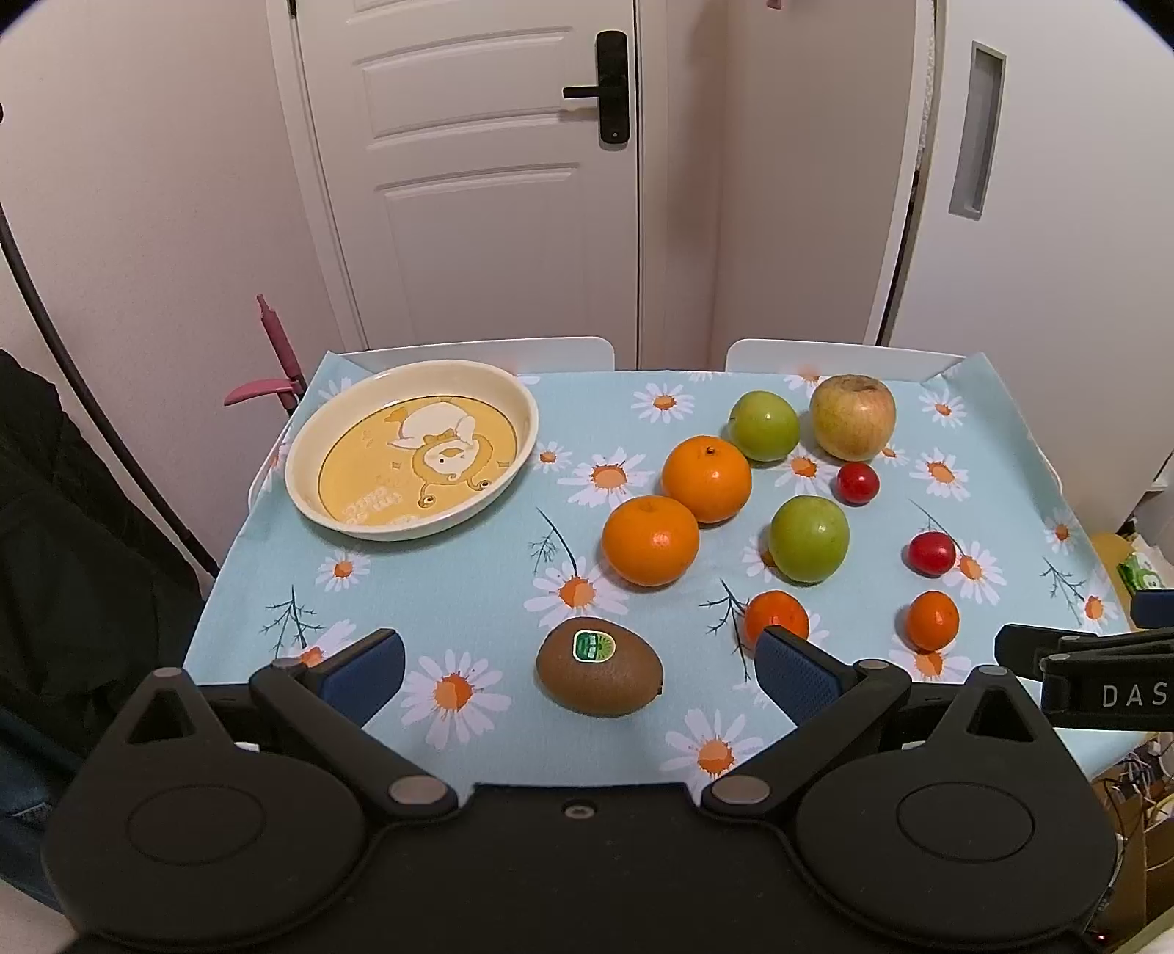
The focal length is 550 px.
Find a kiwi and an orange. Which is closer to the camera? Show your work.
Kiwi: pixel (596, 667), depth ≈ 26.4 cm
Orange: pixel (650, 541), depth ≈ 31.5 cm
Depths: 26.4 < 31.5
Closer to the camera: kiwi
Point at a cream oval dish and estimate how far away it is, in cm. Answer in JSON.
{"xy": [422, 445], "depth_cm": 43.3}
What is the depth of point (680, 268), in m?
1.273
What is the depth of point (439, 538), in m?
0.373
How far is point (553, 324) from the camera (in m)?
1.406
